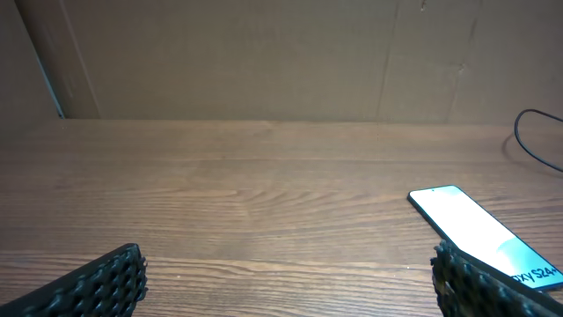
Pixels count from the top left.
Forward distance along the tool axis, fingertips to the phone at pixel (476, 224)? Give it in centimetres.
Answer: 19.2 cm
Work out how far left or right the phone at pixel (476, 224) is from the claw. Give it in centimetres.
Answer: right: 22.6 cm
